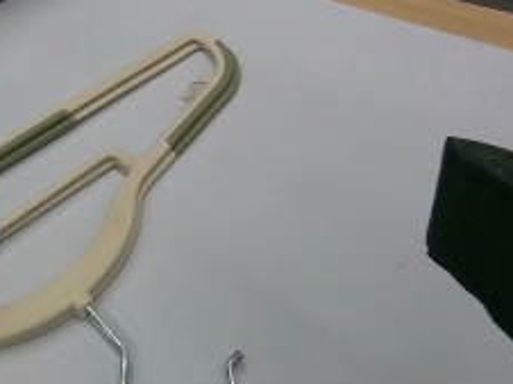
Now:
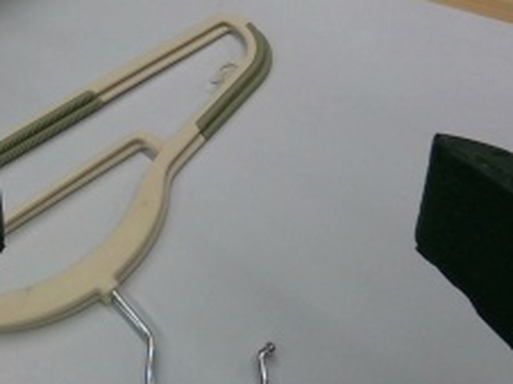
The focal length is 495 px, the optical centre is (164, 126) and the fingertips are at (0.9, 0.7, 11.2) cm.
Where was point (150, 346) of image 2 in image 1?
[123, 358]
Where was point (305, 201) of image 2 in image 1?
[273, 213]
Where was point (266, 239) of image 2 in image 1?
[237, 251]
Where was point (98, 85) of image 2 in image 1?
[73, 103]
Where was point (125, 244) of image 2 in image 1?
[99, 260]
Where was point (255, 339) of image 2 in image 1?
[228, 348]
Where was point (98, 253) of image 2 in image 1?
[73, 269]
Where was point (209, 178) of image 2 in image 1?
[181, 193]
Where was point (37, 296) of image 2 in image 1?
[13, 314]
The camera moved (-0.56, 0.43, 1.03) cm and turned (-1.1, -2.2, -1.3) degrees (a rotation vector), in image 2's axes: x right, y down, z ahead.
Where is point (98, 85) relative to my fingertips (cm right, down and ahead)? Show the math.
In image 1: (73, 103)
Lens distortion: small
Corrected for the turn = (73, 103) rotated by (1.1, 2.2, 1.3) degrees = (93, 92)
Disparity in y = 92 - 85 = 7 px, too small to triangulate
Depth by eye ≈ 33.9 cm
Right of the camera = (x - centre x) · depth / focal length = (98 - 164) · 33.9 / 495 = -4.5 cm
Down from the camera = (y - centre y) · depth / focal length = (85 - 126) · 33.9 / 495 = -2.8 cm
Offset = (right, down, depth) - fingertips = (-4.5, -2.8, 33.9) - (0.9, 0.7, 11.2) = (-5.4, -3.5, 22.7) cm
If I closed now, would that point be between the fingertips? no
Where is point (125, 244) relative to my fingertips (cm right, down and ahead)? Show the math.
In image 1: (99, 260)
Lens distortion: small
Corrected for the turn = (99, 260) rotated by (1.1, 2.2, 1.3) degrees = (116, 248)
Disparity in x = 116 - 125 = -9 px, too small to triangulate
Depth by eye ≈ 24.1 cm
Right of the camera = (x - centre x) · depth / focal length = (125 - 164) · 24.1 / 495 = -1.9 cm
Down from the camera = (y - centre y) · depth / focal length = (244 - 126) · 24.1 / 495 = 5.7 cm
Offset = (right, down, depth) - fingertips = (-1.9, 5.7, 24.1) - (0.9, 0.7, 11.2) = (-2.8, 5.0, 12.9) cm
If I closed now, would that point be between the fingertips? no
